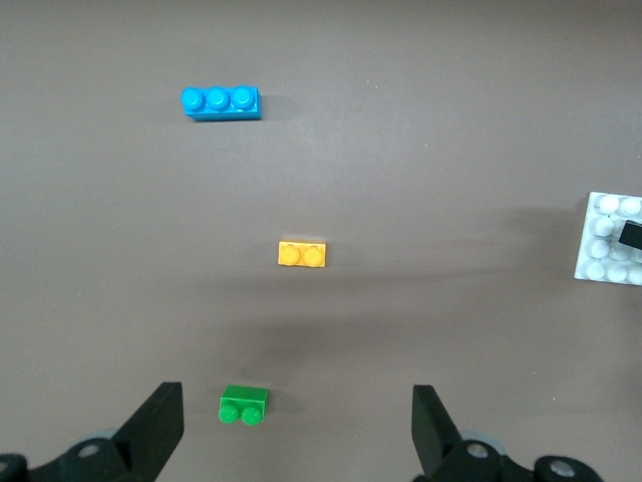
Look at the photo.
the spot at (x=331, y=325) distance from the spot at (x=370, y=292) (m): 0.076
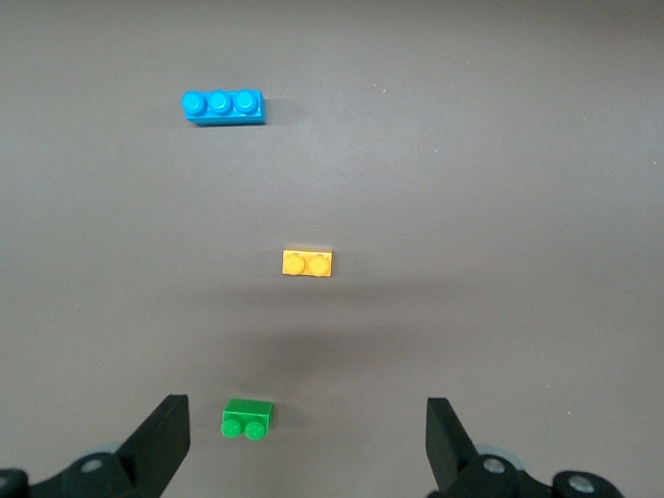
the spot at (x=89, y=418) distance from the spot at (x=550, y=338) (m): 0.682
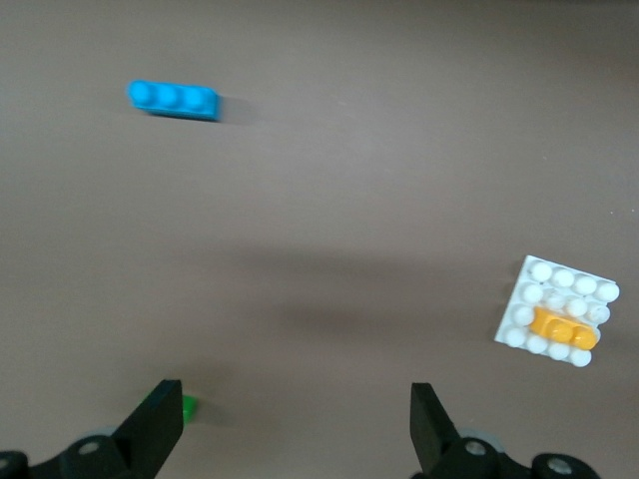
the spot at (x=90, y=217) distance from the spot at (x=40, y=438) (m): 0.352
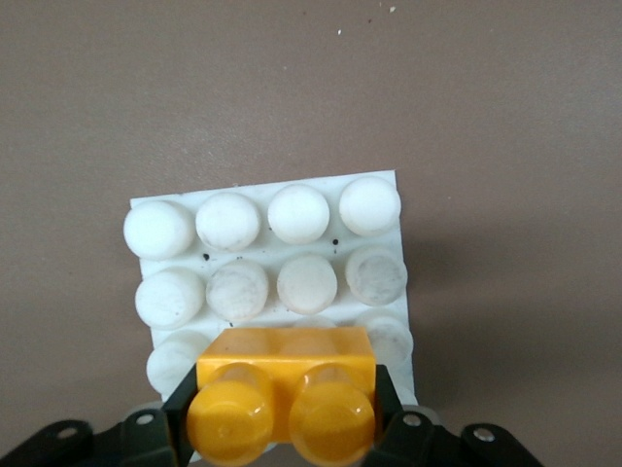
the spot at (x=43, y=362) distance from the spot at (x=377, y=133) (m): 0.206
